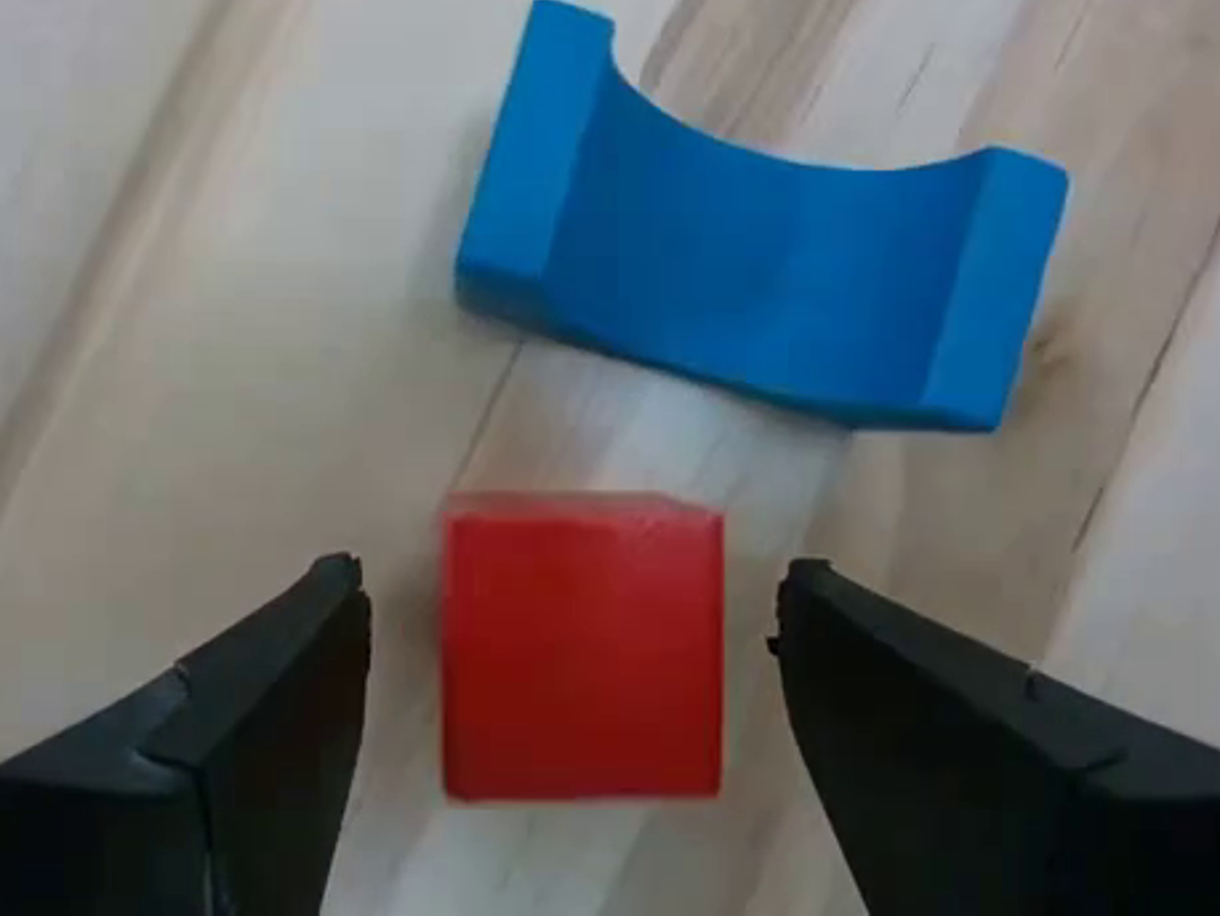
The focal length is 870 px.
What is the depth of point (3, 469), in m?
0.113
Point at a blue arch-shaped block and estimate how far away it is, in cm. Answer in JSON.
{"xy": [757, 225], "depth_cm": 10.1}
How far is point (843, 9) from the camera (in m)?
0.118
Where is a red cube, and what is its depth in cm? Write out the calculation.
Pixel: (582, 645)
Edge pixels: (443, 647), (723, 647)
Apparent size = 723 − 443 = 280 px
Physical size ≈ 2.8 cm
Distance from the camera = focal length × physical size / apparent size = 870 × 2.8 / 280 = 8.7 cm
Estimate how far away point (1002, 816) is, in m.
0.064
